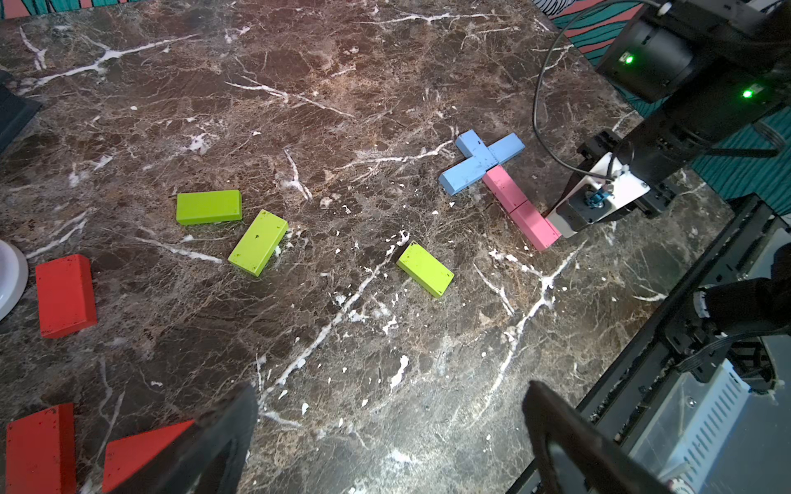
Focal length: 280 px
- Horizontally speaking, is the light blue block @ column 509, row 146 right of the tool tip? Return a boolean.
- True
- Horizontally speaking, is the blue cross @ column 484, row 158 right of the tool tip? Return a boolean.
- True
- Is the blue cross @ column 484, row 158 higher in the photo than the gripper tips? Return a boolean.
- True.
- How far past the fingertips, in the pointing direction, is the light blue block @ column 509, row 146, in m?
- Approximately 0.361 meters.
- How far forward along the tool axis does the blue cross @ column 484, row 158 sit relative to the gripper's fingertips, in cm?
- Approximately 33.3 centimeters.
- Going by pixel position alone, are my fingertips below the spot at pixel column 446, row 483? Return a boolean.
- False.
